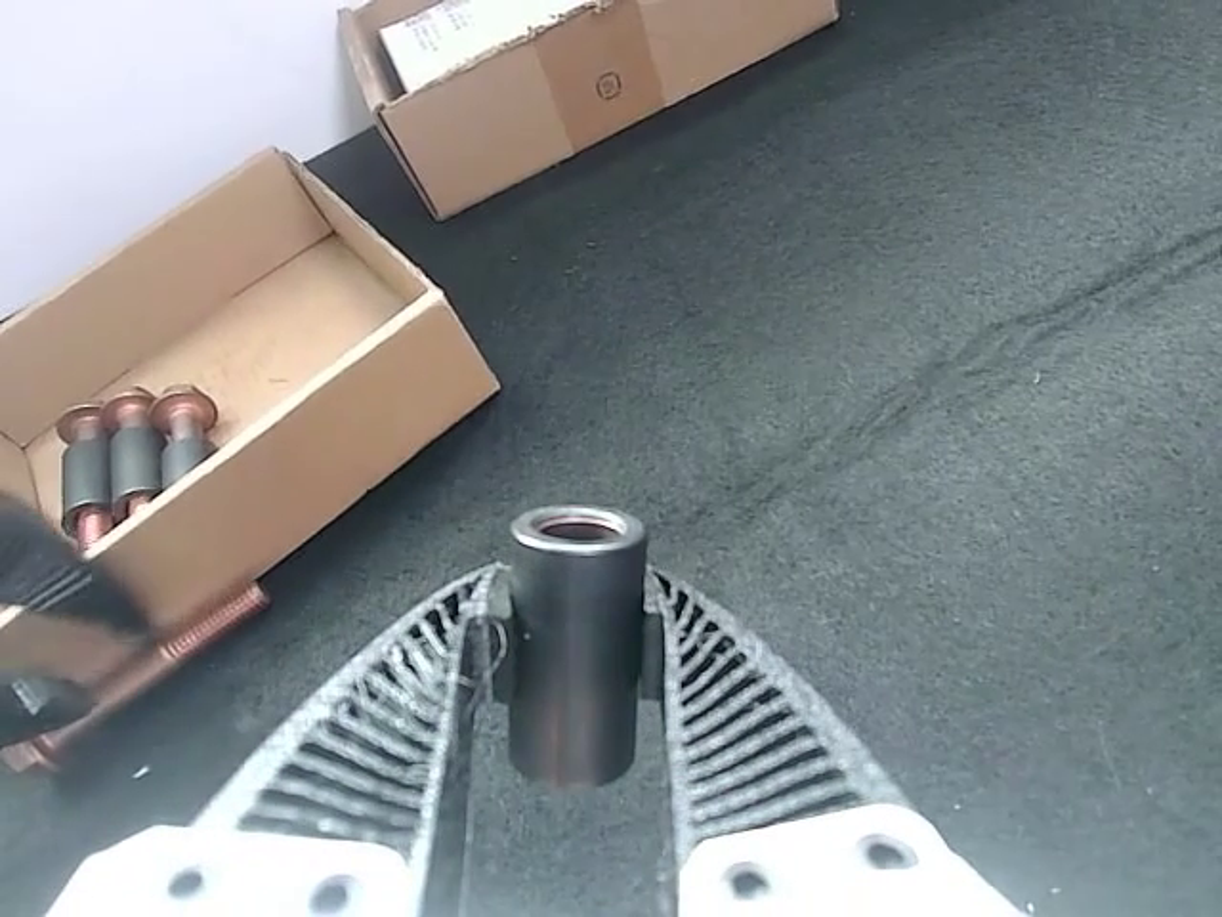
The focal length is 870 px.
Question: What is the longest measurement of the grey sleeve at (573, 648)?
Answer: About 4.0 centimetres

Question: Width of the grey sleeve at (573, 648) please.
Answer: About 1.9 centimetres

